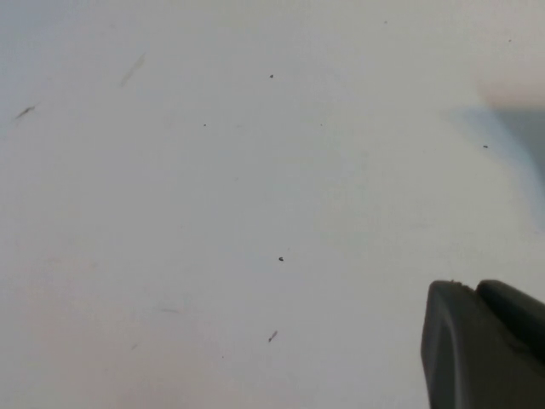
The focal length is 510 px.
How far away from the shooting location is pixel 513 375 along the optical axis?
0.07 meters

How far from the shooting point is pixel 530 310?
0.09 m

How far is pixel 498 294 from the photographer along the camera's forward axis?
0.333 ft

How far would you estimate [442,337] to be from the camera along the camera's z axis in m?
0.10

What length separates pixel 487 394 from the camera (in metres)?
0.07

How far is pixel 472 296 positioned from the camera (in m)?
0.10
